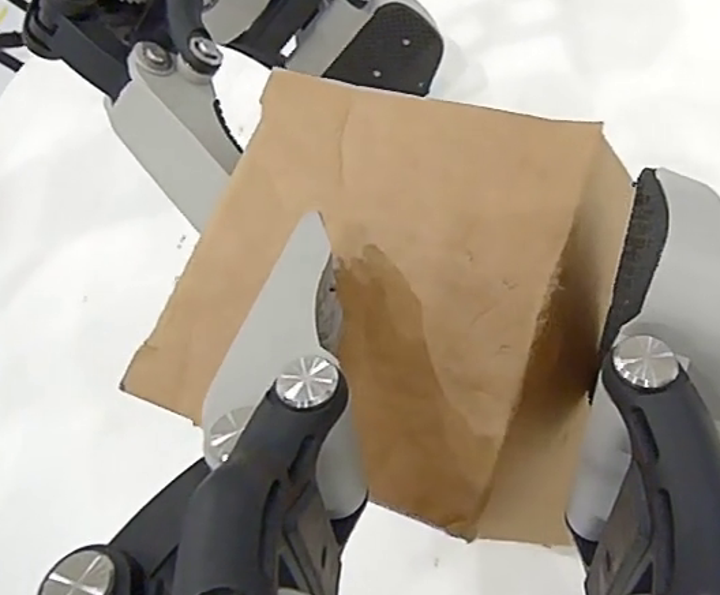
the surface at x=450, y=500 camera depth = 10.9 cm
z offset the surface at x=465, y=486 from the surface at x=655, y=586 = 4.1 cm
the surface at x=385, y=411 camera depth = 11.9 cm
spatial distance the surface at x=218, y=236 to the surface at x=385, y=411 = 5.2 cm
